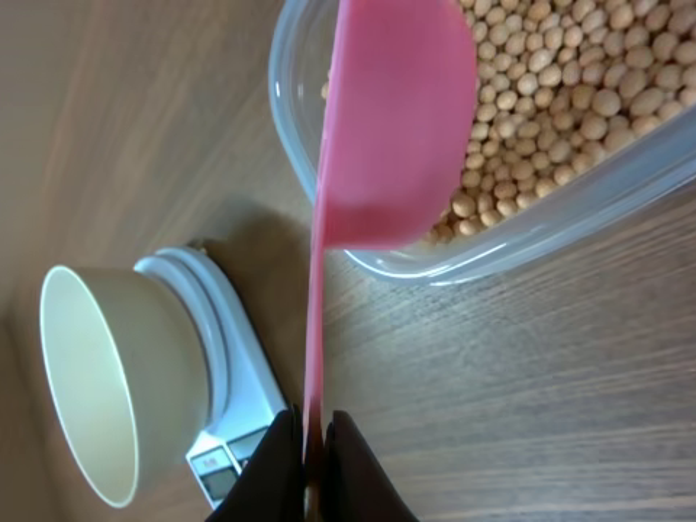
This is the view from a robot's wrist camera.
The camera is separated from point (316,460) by 3.3 inches.
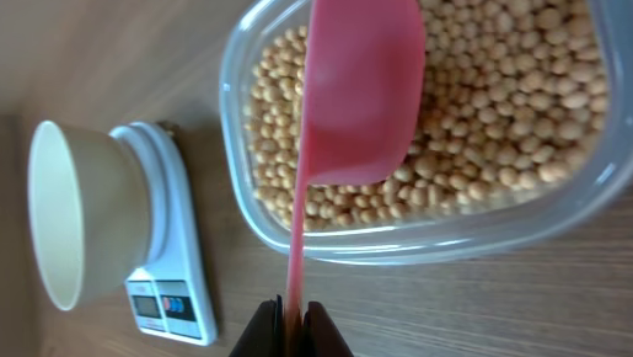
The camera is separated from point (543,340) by 6.9 inches.
